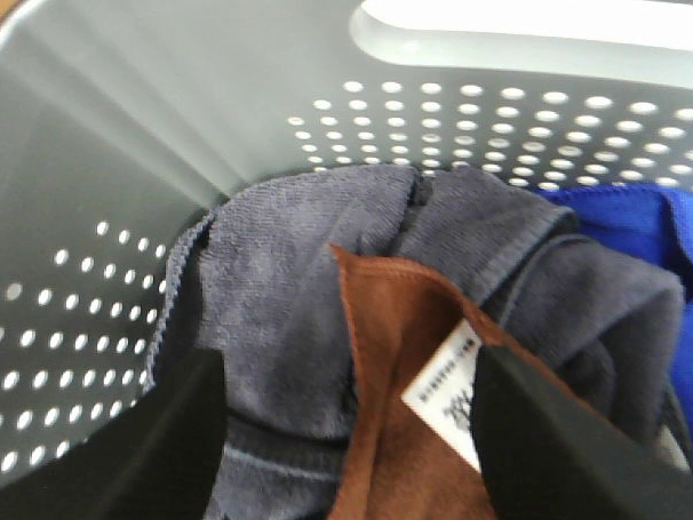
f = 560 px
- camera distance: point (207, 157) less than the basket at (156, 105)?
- No.
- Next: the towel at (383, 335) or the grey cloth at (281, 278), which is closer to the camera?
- The towel.
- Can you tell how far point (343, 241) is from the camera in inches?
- 7.0 inches.
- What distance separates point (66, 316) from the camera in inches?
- 5.8 inches.
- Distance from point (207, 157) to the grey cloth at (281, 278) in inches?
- 1.8 inches.
